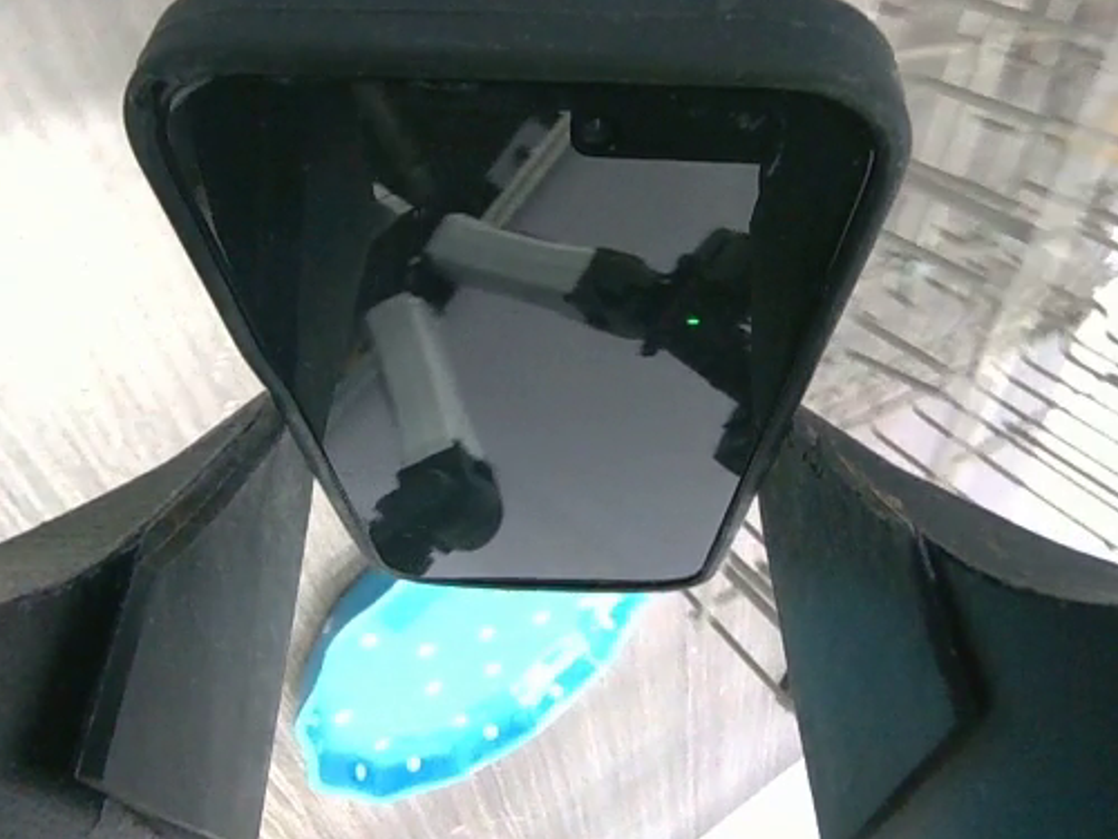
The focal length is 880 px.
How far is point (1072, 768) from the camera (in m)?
0.061
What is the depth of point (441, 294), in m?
0.103
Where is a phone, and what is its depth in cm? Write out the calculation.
Location: (526, 238)
Edge pixels: (201, 276), (849, 288)
Size in the image = √((849 − 201)² + (288 − 276)²) = 648 px
True size ≈ 7.4 cm
Depth = focal length × true size / size in the image = 880 × 7.4 / 648 = 10.0 cm
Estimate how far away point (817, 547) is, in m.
0.111
